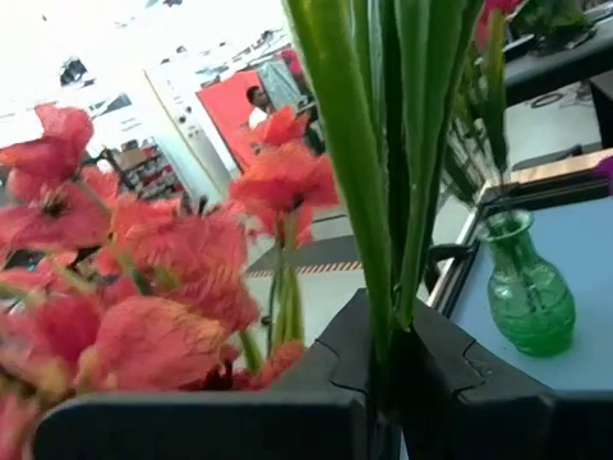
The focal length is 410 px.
Pixel column 547, row 410 lies at roughly 3.4cm from the camera.
The camera sees pixel column 409, row 266 at a depth of 7.7cm.
Pixel column 224, row 36 lies at a distance from pixel column 345, row 320 of about 538.7cm.
Measured from the camera, pixel column 502, row 382 is 5.8cm away.
distance from pixel column 547, row 410 to pixel column 82, row 58 is roughly 548.6cm
From the lens, pixel column 345, row 320 is about 8.5cm away.
